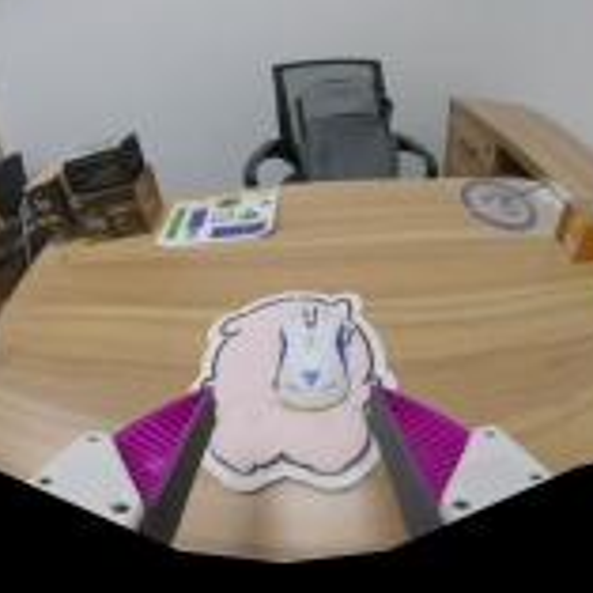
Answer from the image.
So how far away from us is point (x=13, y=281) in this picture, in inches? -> around 65.2in
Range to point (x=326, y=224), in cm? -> around 50.1cm
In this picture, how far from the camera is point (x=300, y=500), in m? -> around 0.239m
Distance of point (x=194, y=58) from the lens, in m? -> around 1.200m
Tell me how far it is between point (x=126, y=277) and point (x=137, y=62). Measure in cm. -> around 141.9cm
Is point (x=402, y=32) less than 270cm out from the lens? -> yes
